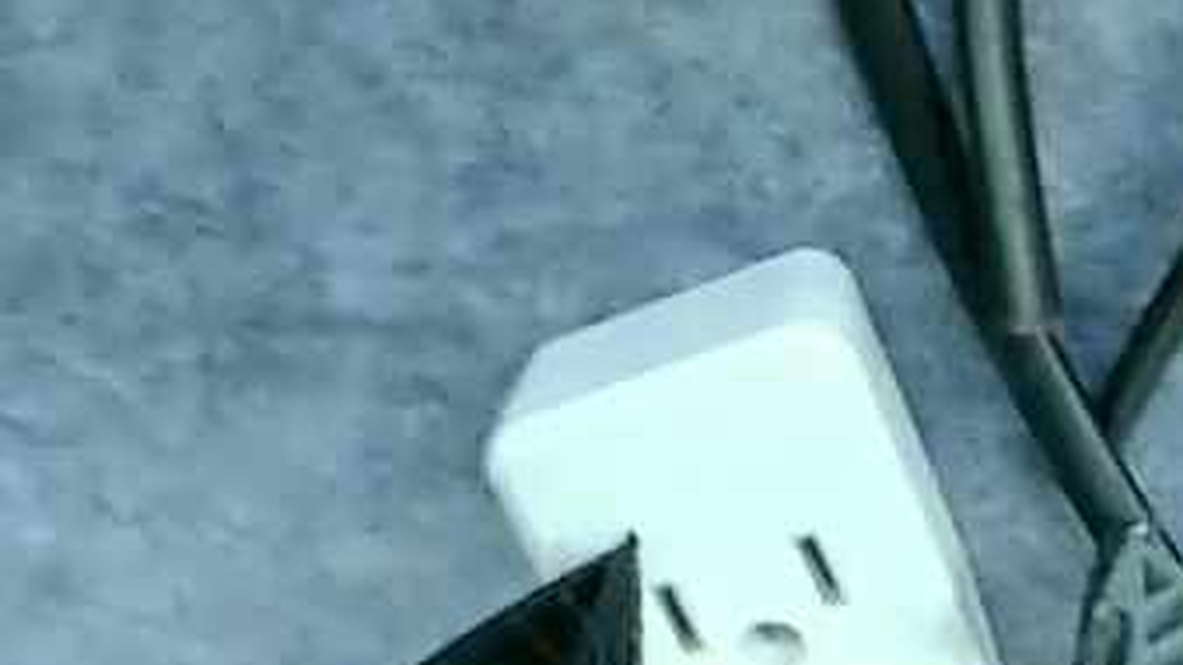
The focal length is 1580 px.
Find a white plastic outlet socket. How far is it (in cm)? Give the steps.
Location: (747, 491)
Endpoints: (647, 662), (956, 538)
Size in the image = sqrt((956 - 647)^2 + (662 - 538)^2) = 333 px
True size ≈ 2.7 cm
Depth = focal length * true size / size in the image = 1580 * 2.7 / 333 = 12.8 cm
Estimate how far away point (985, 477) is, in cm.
13.2
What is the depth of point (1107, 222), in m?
0.122
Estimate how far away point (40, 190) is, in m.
0.124
